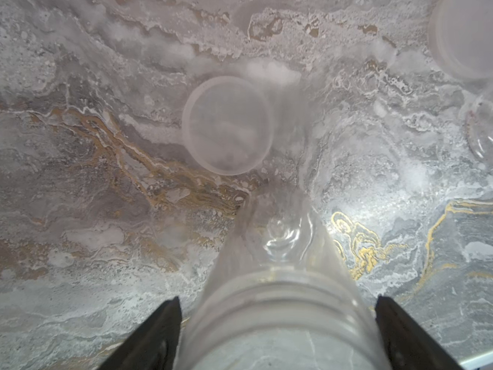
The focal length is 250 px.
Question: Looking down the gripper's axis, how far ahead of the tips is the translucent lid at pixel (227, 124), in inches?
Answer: 3.6 in

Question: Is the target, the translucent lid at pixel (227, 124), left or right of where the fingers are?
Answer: left

